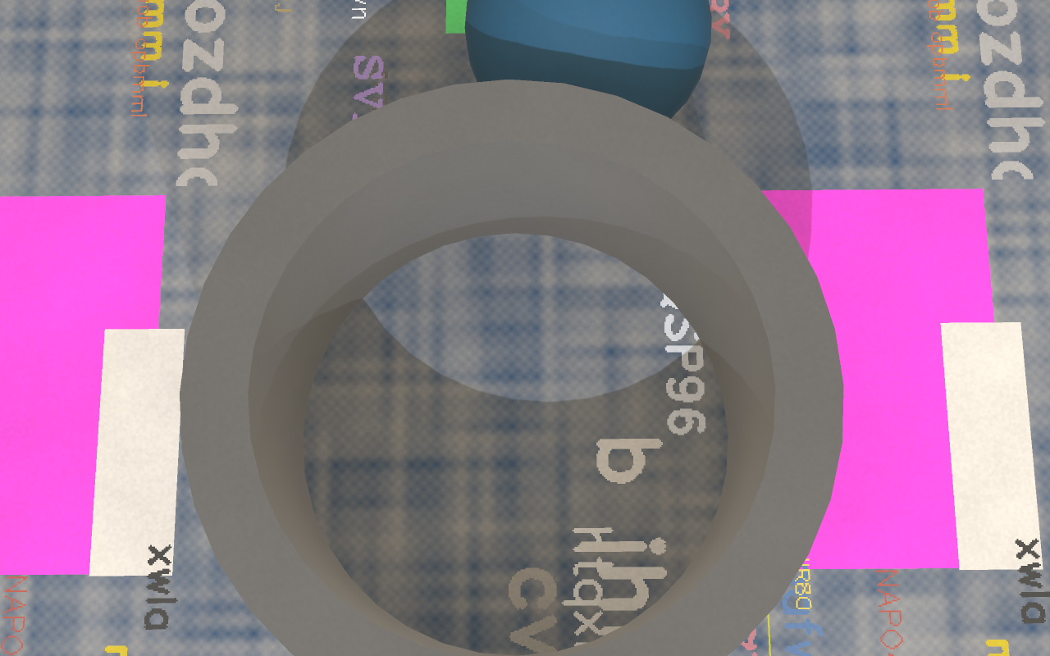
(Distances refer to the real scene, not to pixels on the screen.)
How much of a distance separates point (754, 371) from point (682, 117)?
65 millimetres

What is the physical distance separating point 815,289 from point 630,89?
0.156 ft

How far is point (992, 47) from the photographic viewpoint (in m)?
0.258

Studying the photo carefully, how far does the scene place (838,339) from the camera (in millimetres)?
245

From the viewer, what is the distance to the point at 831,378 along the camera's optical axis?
195 millimetres

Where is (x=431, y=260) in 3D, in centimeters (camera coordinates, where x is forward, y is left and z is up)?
(24.9, 1.7, 1.2)

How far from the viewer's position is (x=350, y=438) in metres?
0.242

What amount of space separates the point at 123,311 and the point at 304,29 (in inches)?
2.51

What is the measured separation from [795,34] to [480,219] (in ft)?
0.238

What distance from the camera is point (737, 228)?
200mm

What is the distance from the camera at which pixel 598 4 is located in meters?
0.214

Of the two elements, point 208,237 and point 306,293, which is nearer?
point 306,293

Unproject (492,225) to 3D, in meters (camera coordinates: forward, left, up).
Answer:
(0.244, 0.006, 0.018)

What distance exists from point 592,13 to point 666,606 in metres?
0.093

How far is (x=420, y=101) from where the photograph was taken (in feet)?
0.671

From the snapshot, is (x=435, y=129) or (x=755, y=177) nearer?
(x=435, y=129)

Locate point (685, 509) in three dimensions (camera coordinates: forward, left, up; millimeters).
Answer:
(238, -28, -32)

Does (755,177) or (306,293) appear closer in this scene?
(306,293)

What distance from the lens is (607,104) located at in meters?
0.204

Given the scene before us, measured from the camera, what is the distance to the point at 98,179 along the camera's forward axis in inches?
9.94
